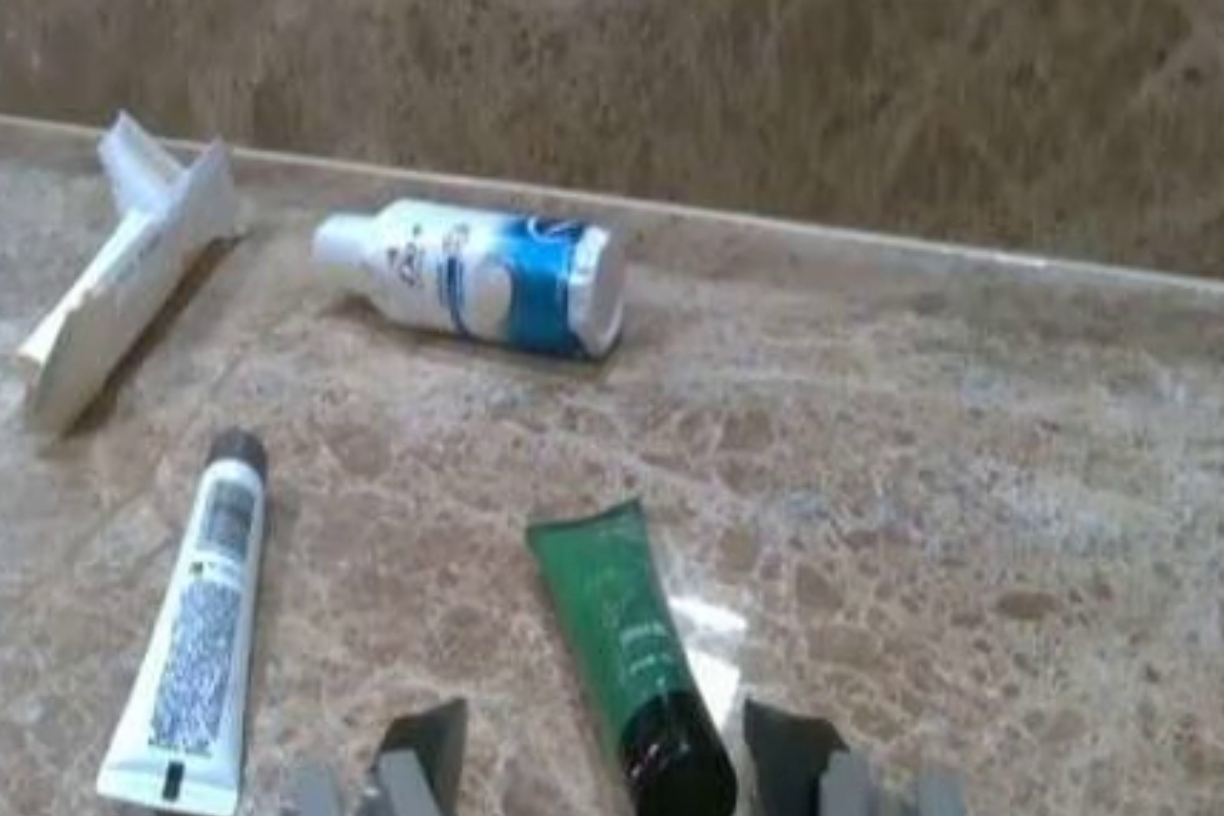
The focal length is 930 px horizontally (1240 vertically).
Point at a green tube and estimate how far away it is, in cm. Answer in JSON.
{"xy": [629, 649], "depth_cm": 23.2}
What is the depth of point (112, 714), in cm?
26.8
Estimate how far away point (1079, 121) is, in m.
0.351
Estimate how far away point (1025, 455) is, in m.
0.299
